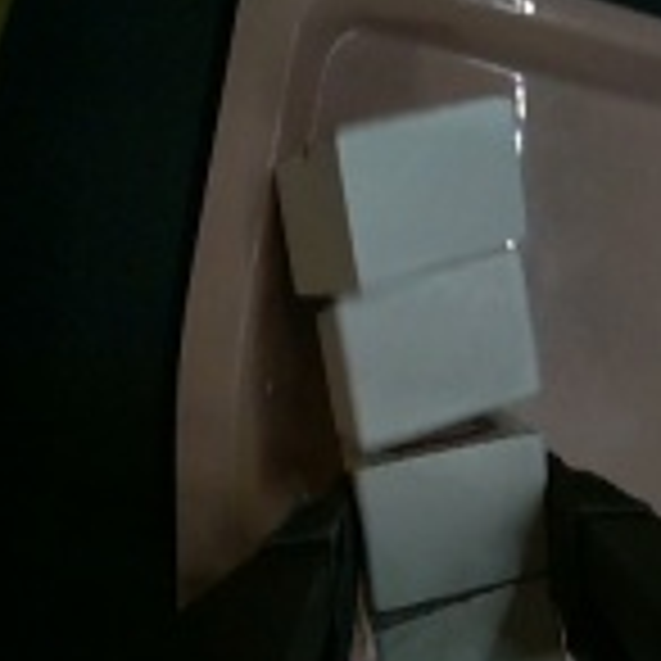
The distance from the camera to the white sushi roll at pixel (441,527) is 12.9 centimetres.
A string stretched from the white sushi roll at pixel (441,527) to point (500,445) would measure 1.6 centimetres.
Between point (455,83) and point (518,500), the one that comes first in depth is point (518,500).
The z-distance from the camera to point (156,382) is 16.8 centimetres.
